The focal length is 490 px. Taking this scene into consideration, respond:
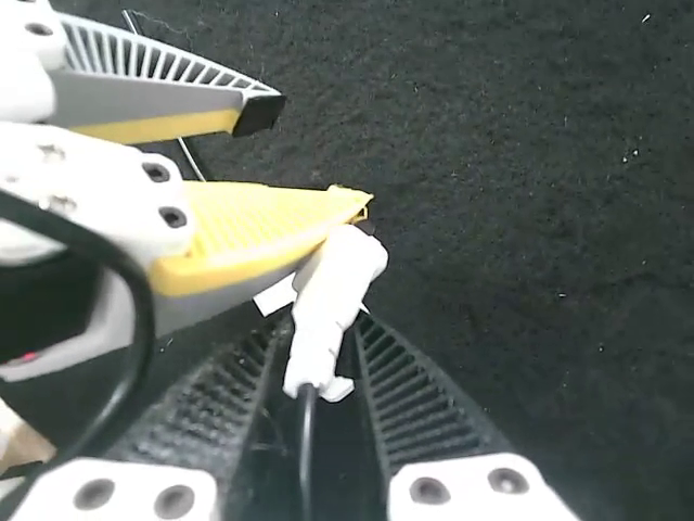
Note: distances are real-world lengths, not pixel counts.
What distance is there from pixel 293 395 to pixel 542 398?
0.342 feet

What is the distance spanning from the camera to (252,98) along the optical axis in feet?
0.429

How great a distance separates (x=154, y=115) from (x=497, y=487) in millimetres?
107

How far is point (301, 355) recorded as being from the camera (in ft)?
0.365

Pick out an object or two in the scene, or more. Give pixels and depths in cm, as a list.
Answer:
- plug [334, 284]: 11.5 cm

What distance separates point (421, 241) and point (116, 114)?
11.7cm

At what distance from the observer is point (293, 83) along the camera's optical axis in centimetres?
21.6

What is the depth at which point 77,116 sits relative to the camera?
10.7 cm

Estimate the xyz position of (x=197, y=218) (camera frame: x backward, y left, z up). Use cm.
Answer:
(-9.4, 2.7, 0.7)

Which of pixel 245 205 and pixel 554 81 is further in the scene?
pixel 554 81

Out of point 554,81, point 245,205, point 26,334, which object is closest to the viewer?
point 26,334

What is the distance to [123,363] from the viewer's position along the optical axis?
0.617 feet

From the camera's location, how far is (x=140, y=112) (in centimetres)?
11.6

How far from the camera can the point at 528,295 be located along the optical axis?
0.183m

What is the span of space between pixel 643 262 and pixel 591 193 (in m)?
0.031

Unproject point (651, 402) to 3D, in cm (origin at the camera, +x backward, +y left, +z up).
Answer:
(-16.9, -10.6, -5.1)

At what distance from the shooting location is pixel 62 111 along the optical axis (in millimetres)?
104

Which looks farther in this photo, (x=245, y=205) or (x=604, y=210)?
(x=604, y=210)
